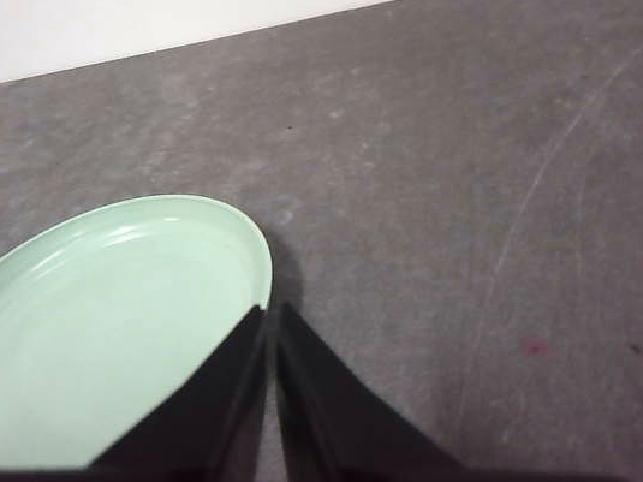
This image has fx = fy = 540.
How far does the hand have to reach forward to get level with the long pale scratch at column 623, row 66 in cm?
Roughly 31.1 centimeters

In the gripper's own frame, what is the left/right and up/down move toward the green plate at column 88, row 325 in cm?
Left by 10.5 centimeters; down by 11.4 centimeters

Is the gripper currently to the right of the long pale scratch at column 623, row 66, so that it must move left?
No

tcp to the green plate at column 88, row 325 along the approach axis, how far
I need it in cm.
Roughly 16.2 centimeters

up or down, gripper frame, gripper line to the long pale scratch at column 623, row 66, how far
I need it in cm.
Up by 1.2 centimeters

